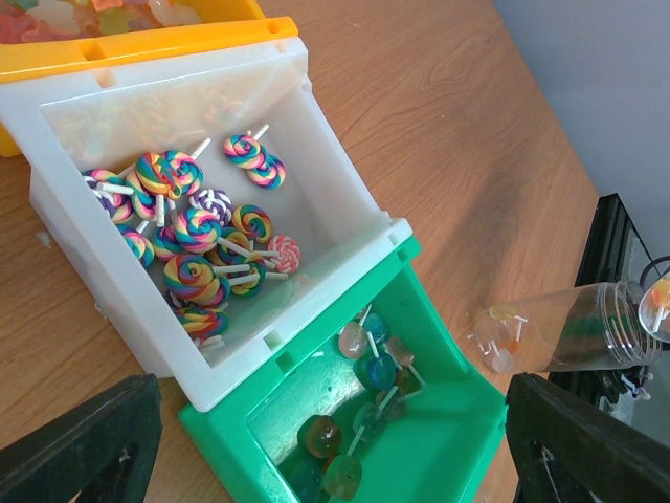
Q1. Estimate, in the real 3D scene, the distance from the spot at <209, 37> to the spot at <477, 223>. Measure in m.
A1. 0.326 m

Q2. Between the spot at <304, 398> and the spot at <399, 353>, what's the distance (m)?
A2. 0.076 m

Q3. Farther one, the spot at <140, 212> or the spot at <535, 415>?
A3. the spot at <140, 212>

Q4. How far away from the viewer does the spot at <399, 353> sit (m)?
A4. 0.281 m

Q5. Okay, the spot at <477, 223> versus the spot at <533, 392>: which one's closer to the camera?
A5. the spot at <533, 392>

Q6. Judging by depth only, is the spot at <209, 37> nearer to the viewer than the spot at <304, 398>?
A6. yes

